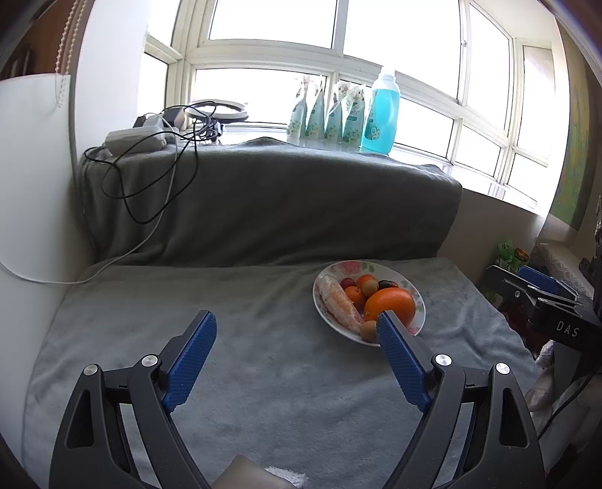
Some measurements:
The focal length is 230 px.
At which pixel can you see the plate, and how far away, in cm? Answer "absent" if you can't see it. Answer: 339,269, 38.5 cm
